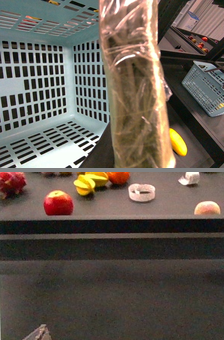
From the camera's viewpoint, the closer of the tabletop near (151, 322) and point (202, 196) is the tabletop near (151, 322).
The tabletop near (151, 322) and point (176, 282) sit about 0.139m from each other.
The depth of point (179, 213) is 0.988m.
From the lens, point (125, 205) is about 1.051m away.
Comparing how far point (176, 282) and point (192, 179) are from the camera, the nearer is point (176, 282).
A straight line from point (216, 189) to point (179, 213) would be 0.241m long.
